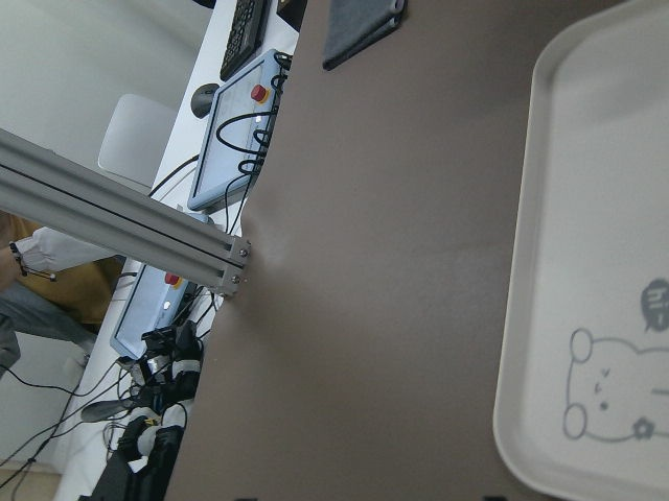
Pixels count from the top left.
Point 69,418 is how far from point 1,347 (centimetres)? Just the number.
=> 43.7
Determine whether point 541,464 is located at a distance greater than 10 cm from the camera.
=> Yes
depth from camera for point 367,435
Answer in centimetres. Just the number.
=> 36.4
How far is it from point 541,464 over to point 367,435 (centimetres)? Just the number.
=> 13.1
